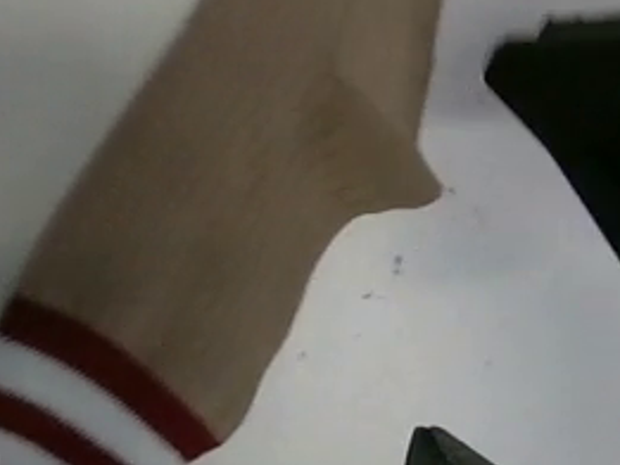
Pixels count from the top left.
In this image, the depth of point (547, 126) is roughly 23.7 cm.
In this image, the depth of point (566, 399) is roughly 40.5 cm.
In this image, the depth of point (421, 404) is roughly 33.2 cm.
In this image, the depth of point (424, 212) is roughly 31.1 cm.
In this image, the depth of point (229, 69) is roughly 24.3 cm.
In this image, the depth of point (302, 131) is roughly 26.1 cm.
